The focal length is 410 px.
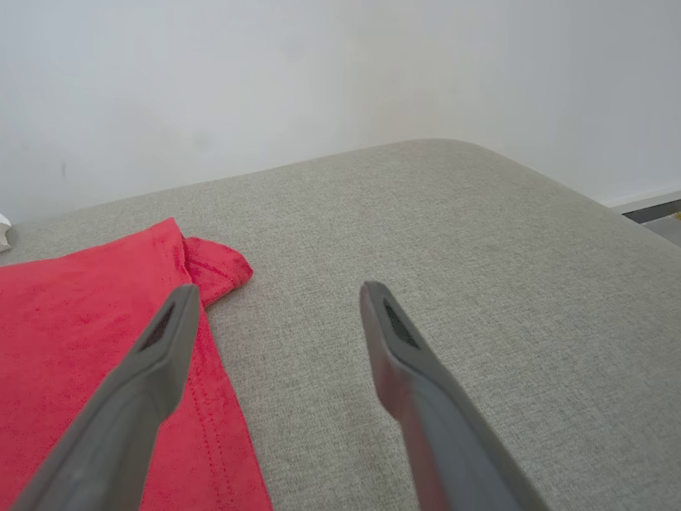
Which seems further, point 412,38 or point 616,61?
point 616,61

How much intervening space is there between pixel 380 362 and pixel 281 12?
0.530 m

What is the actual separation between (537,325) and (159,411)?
19.1cm

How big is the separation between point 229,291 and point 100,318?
69 millimetres

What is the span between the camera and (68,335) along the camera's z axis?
0.185 metres

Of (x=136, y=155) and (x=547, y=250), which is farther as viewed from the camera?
(x=136, y=155)

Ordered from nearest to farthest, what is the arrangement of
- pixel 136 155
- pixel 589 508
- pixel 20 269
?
pixel 589 508, pixel 20 269, pixel 136 155

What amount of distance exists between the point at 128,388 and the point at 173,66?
520 mm

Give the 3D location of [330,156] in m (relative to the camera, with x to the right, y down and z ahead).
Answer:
(-0.012, -0.107, 0.450)

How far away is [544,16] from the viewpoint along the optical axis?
612 mm

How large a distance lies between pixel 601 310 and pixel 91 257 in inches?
11.45

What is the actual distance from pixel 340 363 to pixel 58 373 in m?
0.132

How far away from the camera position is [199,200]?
1.167ft

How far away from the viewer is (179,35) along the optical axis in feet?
1.568

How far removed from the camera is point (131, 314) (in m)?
0.196

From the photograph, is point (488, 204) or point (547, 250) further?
point (488, 204)

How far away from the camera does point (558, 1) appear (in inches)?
23.94

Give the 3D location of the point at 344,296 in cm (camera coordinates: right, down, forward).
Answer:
(0.2, 2.3, 23.0)

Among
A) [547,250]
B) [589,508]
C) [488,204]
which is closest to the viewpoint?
[589,508]

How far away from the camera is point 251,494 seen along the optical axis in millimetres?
139

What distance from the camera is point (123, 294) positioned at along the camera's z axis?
20.6 centimetres

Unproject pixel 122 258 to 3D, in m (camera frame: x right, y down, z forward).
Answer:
(-0.131, 0.001, 0.230)

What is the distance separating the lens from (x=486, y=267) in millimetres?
252
